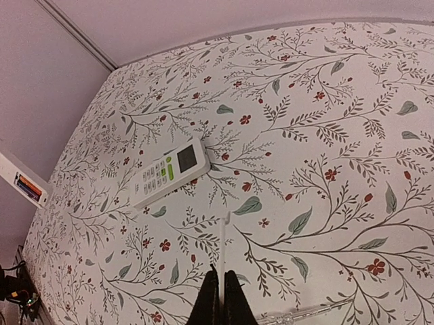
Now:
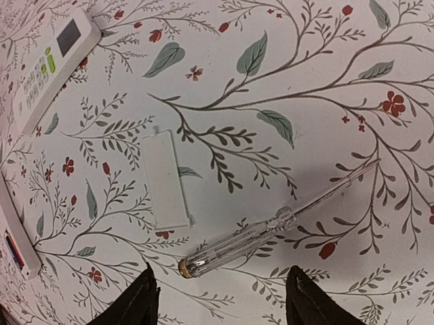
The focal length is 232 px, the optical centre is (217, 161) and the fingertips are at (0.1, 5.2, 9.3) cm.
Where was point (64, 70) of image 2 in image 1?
[179, 182]
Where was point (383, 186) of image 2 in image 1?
[353, 315]
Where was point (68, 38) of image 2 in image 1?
[186, 159]
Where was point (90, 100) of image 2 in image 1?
[193, 211]
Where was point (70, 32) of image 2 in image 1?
[189, 156]
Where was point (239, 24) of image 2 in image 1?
[298, 197]
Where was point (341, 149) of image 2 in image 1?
[332, 288]
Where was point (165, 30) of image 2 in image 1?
[253, 185]
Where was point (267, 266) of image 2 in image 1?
out of view
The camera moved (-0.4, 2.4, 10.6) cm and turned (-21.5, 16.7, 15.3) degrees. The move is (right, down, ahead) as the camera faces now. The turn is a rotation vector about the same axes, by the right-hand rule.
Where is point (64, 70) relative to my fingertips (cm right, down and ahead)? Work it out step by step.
In image 1: (179, 182)
Lens distortion: too large to triangulate
Estimated depth ~ 16.3 cm
Right of the camera ~ -13.6 cm
Down from the camera ~ -8.1 cm
Offset = (right, down, depth) - fingertips = (-13.6, -8.1, 16.3) - (0.1, 5.2, 9.3) = (-13.7, -13.3, 7.0) cm
Would the fingertips close on that exact spot? no
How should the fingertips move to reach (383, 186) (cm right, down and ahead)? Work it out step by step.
In image 1: (353, 315)
Lens distortion: too large to triangulate
Estimated depth ~ 10.7 cm
Right of the camera ~ 9.3 cm
Down from the camera ~ 1.4 cm
Offset = (right, down, depth) - fingertips = (9.3, 1.4, 10.7) - (0.1, 5.2, 9.3) = (9.2, -3.8, 1.4) cm
Would the fingertips close on that exact spot? no
